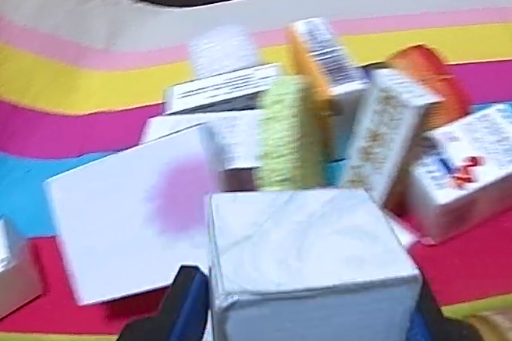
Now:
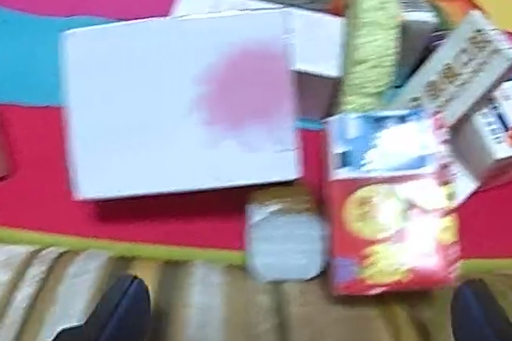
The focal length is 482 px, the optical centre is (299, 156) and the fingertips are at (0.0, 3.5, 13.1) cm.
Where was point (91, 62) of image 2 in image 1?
[71, 199]
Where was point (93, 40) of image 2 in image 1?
[69, 182]
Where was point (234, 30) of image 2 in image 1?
[166, 151]
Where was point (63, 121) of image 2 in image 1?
[60, 247]
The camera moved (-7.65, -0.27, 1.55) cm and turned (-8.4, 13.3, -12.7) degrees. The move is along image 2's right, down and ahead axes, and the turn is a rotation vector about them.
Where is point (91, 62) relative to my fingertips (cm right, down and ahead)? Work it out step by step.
Match in image 1: (71, 199)
Lens distortion: too large to triangulate
Depth ≈ 16.2 cm
Right of the camera ≈ -7.6 cm
Down from the camera ≈ -3.4 cm
Offset = (right, down, depth) - fingertips = (-7.6, -3.4, 16.2) - (0.0, 3.5, 13.1) = (-7.6, -6.9, 3.1) cm
Between the fingers? no
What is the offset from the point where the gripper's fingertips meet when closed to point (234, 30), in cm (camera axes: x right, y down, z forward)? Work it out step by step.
Match in image 1: (166, 151)
Lens distortion: small
Corrected for the turn = (166, 151) rotated by (8.4, -13.3, 12.7) degrees = (45, 30)
Shift in x = 45 - 234 = -189 px
Pixels from centre = 45 - 299 = -254 px
Depth = (focal length × move right - pixels from centre × move ahead) / shift = (482 × (-7.65) - (-254) × 1.55) / (-189) = (-3687.3 - (-393.7)) / (-189) = -3293.6 / (-189) = 17.4 cm
Right of the camera = (x - centre x) × depth / focal length = (234 - 299) × 17.4 / 482 = -2.3 cm
Down from the camera = (y - centre y) × depth / focal length = (30 - 156) × 17.4 / 482 = -4.5 cm
Offset = (right, down, depth) - fingertips = (-2.3, -4.5, 17.4) - (0.0, 3.5, 13.1) = (-2.3, -8.0, 4.3) cm
Between the fingers? no
